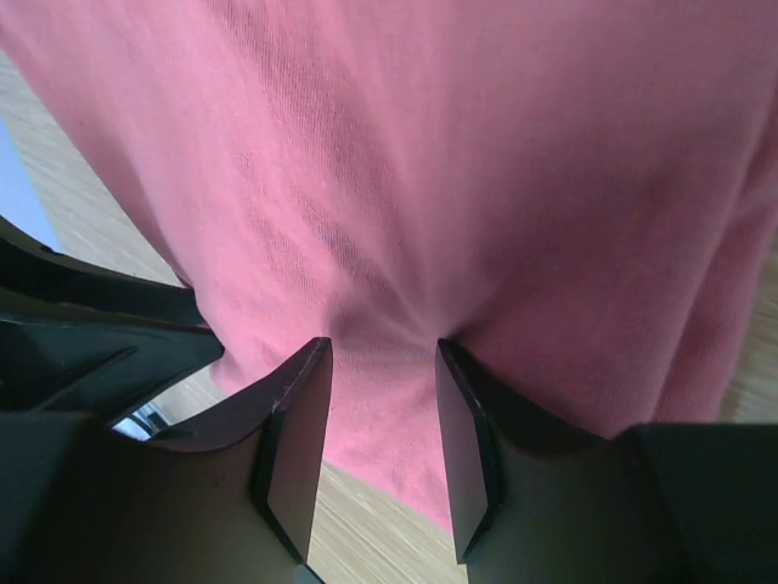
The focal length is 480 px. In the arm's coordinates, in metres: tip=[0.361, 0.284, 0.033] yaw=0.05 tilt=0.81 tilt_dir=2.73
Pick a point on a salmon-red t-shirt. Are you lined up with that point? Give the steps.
Salmon-red t-shirt: pixel (426, 146)
Going straight down, the gripper lands at: (388, 344)
Error right in the picture ~ 0.012 m
Error up in the picture ~ 0.063 m
Picture right, in the arm's axes = (cos(yaw), sin(yaw)) = (cos(0.05), sin(0.05)) = (0.999, 0.050)
Picture up, in the arm's axes = (-sin(yaw), cos(yaw)) = (-0.050, 0.999)
Move = error right * picture right + error up * picture up = 0.012 * (0.999, 0.050) + 0.063 * (-0.050, 0.999) = (0.009, 0.064) m
New position = tip + move = (0.361, 0.284) + (0.009, 0.064) = (0.370, 0.348) m
Length of the move = sqrt(0.009**2 + 0.064**2) = 0.065 m
Lined up (within 0.02 m)? 0.065 >= 0.02, so no
